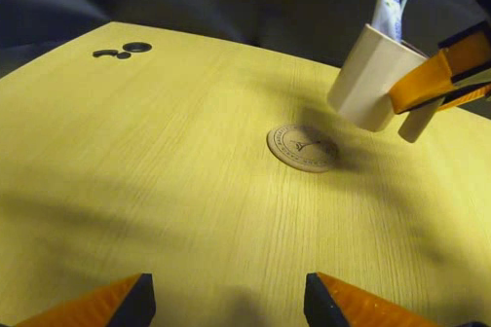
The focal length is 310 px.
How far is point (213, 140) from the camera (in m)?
0.345
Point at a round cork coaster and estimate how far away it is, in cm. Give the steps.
Position in the image: (303, 148)
Edges: (270, 131), (337, 165)
Apparent span = √((337 − 270)² + (165 − 131)²) = 75 px
Physical span ≈ 9.2 cm
Distance from the camera = focal length × physical span ÷ apparent span = 310 × 9.2 ÷ 75 = 38.0 cm
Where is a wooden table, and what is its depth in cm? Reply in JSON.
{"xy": [98, 175], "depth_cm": 27.1}
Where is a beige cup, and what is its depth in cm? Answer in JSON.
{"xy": [362, 78], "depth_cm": 26.0}
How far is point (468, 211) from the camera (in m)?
0.296
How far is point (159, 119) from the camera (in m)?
0.361
